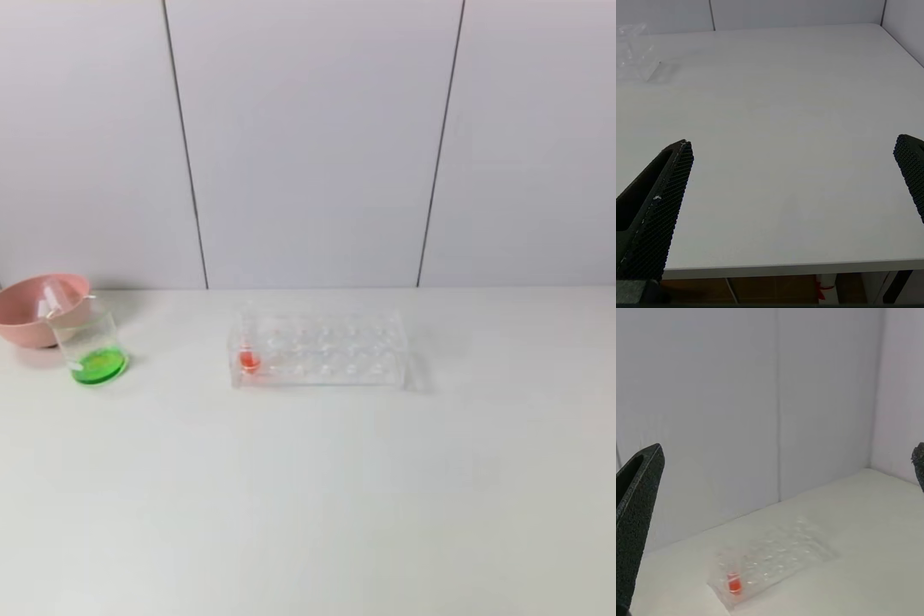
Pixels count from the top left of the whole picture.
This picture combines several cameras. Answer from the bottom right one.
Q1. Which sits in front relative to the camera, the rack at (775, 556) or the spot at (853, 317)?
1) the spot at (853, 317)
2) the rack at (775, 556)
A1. 2

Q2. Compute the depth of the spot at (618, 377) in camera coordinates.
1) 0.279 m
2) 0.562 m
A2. 2

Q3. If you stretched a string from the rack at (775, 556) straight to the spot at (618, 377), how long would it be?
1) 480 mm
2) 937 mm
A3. 1

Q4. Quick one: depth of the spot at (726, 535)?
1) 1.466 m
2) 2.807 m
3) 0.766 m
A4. 3

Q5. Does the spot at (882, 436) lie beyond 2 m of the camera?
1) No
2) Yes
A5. 1

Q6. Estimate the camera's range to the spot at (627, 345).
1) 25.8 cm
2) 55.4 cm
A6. 2

